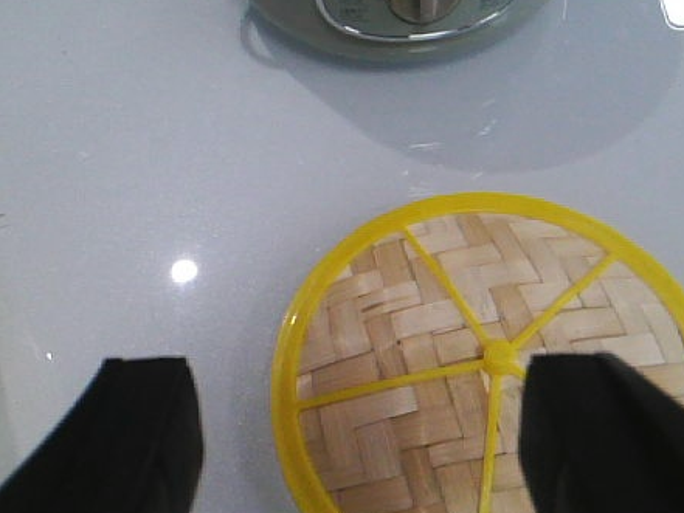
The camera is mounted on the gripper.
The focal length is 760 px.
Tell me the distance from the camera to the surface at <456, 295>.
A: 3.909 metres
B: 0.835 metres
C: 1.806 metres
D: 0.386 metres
D: 0.386 metres
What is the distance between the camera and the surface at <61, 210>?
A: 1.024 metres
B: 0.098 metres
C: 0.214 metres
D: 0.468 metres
D: 0.468 metres
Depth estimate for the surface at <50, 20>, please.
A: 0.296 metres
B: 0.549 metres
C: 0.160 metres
B: 0.549 metres
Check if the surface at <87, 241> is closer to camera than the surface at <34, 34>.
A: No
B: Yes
B: Yes
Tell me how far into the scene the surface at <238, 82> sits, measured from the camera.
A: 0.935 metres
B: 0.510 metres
B: 0.510 metres
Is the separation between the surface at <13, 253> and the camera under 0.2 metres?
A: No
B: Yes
A: No
